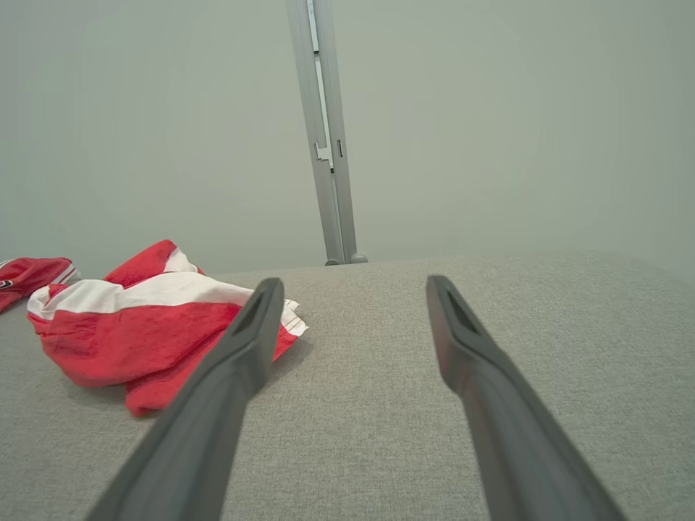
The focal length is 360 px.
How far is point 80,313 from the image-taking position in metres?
0.288

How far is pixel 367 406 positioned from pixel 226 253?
2.175ft

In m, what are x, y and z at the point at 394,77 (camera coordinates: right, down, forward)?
(0.090, -0.353, 0.685)

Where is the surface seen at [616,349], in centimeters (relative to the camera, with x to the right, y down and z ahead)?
(22.7, 7.5, 30.1)

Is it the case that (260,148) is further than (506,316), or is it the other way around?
(260,148)

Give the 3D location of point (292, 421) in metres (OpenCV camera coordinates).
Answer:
(-0.040, 0.120, 0.264)

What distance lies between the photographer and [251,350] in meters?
0.082

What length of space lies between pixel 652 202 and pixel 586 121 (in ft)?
0.792

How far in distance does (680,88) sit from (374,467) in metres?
0.884

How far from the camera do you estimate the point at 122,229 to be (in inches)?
32.78

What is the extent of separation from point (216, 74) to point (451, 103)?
0.462m

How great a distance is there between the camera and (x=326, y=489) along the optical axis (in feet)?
0.721

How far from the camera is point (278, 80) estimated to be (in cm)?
68.9

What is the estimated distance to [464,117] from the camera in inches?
27.87

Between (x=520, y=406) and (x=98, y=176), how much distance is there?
0.950m

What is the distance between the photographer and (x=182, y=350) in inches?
10.98

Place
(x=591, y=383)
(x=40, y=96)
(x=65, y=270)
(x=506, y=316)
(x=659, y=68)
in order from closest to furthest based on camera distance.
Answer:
(x=591, y=383), (x=506, y=316), (x=65, y=270), (x=659, y=68), (x=40, y=96)

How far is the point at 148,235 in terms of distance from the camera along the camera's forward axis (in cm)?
83.5

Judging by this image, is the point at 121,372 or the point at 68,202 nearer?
the point at 121,372

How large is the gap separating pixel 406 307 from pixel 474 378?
0.309 m

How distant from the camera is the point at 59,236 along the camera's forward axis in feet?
2.777

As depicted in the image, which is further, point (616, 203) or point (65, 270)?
point (616, 203)

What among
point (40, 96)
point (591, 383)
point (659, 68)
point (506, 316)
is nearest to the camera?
point (591, 383)
